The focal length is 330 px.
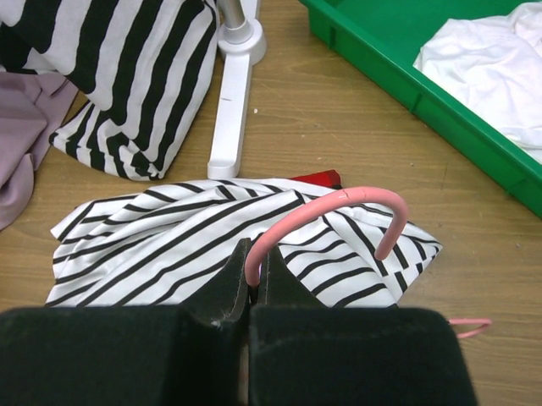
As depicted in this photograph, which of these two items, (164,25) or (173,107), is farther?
(173,107)

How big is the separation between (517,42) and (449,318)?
302 millimetres

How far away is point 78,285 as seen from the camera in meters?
0.301

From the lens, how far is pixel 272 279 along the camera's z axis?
97mm

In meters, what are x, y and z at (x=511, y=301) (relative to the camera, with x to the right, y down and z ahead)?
(0.217, 0.088, 0.299)

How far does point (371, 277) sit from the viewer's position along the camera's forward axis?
9.04 inches

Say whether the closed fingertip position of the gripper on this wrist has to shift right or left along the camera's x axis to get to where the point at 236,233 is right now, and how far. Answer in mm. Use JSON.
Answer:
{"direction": "left", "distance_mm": 24}

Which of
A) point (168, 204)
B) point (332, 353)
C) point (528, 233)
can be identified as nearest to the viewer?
point (332, 353)

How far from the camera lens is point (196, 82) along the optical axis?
1.197ft

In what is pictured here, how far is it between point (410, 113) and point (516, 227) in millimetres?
156

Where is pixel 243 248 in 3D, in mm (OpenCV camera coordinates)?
(-12, 17, 134)

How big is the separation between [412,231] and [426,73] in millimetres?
185

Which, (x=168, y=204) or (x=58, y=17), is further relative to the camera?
(x=168, y=204)

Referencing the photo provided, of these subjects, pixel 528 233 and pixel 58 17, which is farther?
pixel 528 233

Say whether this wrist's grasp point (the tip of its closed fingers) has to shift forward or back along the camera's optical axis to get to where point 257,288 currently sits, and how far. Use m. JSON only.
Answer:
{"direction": "back", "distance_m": 0.053}

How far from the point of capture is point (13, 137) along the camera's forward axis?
1.258ft

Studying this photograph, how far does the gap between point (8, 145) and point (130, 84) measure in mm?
212

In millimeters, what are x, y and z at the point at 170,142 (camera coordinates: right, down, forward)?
(-107, -65, 345)

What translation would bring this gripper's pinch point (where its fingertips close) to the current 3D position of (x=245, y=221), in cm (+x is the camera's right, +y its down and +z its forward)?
(-1.7, -0.6, 12.1)

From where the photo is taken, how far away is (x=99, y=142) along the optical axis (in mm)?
366

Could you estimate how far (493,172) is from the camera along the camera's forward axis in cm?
32.3

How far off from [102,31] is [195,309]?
0.834 feet

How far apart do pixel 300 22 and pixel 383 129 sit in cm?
18.4

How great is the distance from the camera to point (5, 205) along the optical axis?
35.9 cm

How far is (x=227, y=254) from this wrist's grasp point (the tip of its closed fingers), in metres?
0.135

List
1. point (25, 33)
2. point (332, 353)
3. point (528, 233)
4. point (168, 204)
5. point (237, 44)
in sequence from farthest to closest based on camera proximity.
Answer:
point (237, 44) → point (528, 233) → point (168, 204) → point (25, 33) → point (332, 353)

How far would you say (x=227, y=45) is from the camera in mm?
388
